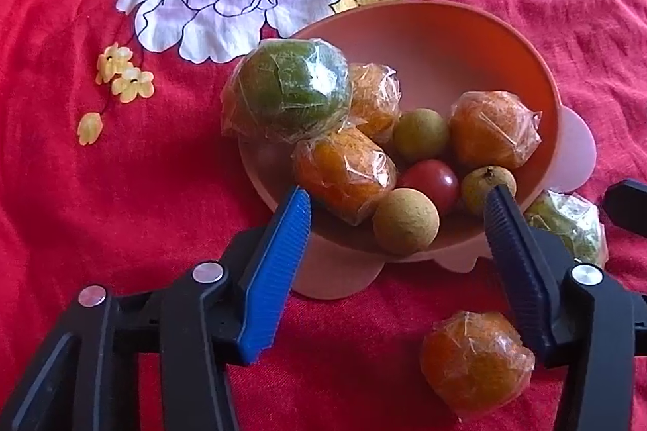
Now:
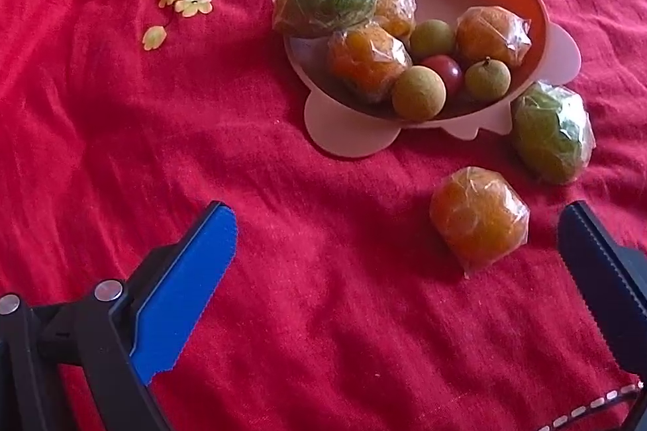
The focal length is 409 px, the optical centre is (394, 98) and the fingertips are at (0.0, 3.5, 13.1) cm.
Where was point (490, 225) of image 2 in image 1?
[491, 389]
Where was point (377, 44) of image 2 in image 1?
[352, 160]
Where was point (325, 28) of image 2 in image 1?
[286, 142]
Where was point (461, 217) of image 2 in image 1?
[458, 383]
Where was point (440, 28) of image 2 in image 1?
[431, 122]
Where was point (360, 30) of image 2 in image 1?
[331, 139]
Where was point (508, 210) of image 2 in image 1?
[512, 369]
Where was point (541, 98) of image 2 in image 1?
[553, 219]
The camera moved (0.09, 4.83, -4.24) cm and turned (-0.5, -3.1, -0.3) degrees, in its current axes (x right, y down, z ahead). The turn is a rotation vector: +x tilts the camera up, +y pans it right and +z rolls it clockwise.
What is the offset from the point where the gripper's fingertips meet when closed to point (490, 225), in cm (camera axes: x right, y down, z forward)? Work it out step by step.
In image 1: (491, 389)
Lens distortion: too large to triangulate
Depth ~ 15.2 cm
Right of the camera ~ 3.8 cm
Down from the camera ~ 5.0 cm
Offset = (right, down, depth) - fingertips = (3.8, 5.0, 15.2) - (0.0, 3.5, 13.1) = (3.8, 1.5, 2.1) cm
Between the fingers? no
